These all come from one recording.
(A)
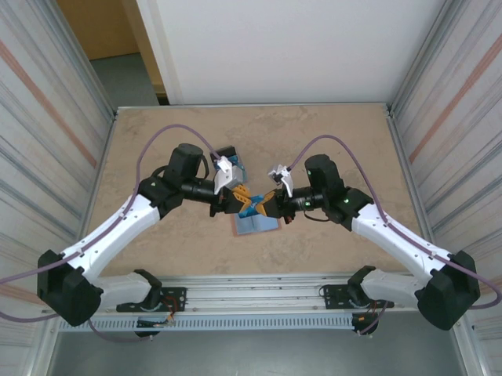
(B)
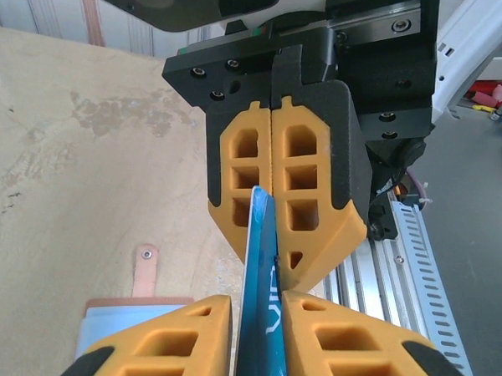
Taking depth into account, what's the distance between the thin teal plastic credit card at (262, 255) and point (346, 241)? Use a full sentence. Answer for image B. The thin teal plastic credit card at (262, 255) and point (346, 241) sit about 3.2 centimetres from each other.
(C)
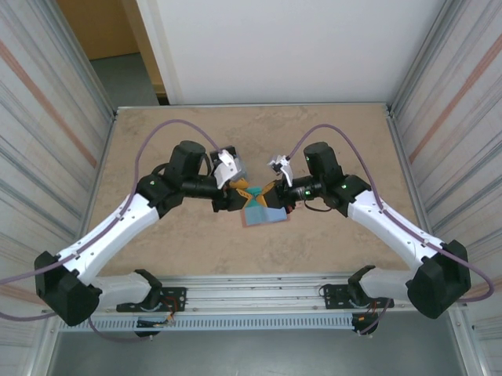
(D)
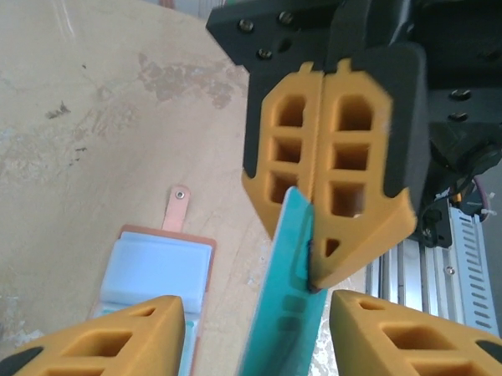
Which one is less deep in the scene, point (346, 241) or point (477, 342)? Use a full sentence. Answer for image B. Of point (346, 241) and point (477, 342), the camera is closer to point (346, 241).
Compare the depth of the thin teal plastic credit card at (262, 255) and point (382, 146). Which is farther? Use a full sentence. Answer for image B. When the thin teal plastic credit card at (262, 255) and point (382, 146) are compared by camera distance, the farther is point (382, 146).
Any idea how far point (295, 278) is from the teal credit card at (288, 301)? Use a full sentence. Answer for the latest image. Going straight from point (295, 278) to the teal credit card at (288, 301) covers 0.7 centimetres.
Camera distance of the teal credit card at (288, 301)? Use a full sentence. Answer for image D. The estimated depth of the teal credit card at (288, 301) from the camera is 8.8 centimetres.
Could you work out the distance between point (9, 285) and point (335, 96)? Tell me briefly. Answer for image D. As the crow flies, point (9, 285) to point (335, 96) is 35.3 centimetres.
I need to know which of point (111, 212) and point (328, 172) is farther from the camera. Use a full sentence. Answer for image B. Between point (111, 212) and point (328, 172), the one lying at greater depth is point (111, 212).
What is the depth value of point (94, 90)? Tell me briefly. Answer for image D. The picture puts point (94, 90) at a depth of 46.5 centimetres.
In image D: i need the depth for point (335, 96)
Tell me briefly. Along the camera's viewing axis, point (335, 96) is 9.2 centimetres out.
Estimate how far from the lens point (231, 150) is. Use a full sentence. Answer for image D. Relative to the camera, point (231, 150) sits at a depth of 44.7 centimetres.
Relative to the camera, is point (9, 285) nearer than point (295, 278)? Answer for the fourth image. no
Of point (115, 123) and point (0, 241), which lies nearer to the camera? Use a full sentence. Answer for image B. Looking at point (115, 123) and point (0, 241), what sits nearer the lens is point (0, 241).
